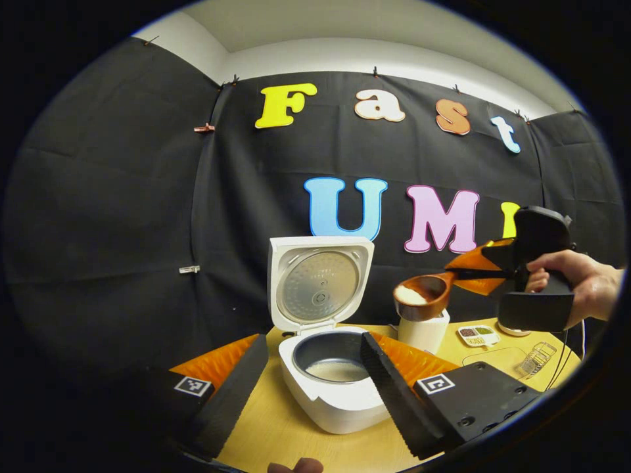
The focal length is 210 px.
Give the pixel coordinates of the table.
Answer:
[282,433]

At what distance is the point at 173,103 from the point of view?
0.578 metres

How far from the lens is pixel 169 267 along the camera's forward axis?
687 millimetres

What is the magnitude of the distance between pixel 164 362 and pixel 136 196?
0.764m

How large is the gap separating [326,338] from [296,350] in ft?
0.328

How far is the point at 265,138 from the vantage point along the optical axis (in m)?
0.836

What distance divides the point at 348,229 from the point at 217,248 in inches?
22.60

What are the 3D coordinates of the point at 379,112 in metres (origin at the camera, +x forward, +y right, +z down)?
(0.776, 0.299, -0.646)

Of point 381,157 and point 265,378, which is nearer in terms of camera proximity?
point 265,378

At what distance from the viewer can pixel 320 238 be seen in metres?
0.414

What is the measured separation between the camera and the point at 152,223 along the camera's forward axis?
614 mm

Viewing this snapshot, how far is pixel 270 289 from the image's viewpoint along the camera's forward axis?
39.2 cm

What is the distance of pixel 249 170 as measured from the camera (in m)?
0.846

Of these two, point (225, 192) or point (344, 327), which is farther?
point (225, 192)

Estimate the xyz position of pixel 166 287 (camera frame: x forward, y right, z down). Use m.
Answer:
(0.661, -0.591, 0.229)

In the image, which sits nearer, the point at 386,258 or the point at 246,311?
the point at 386,258

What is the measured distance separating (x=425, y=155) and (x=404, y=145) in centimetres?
10.4

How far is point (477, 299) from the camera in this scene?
72.5 cm
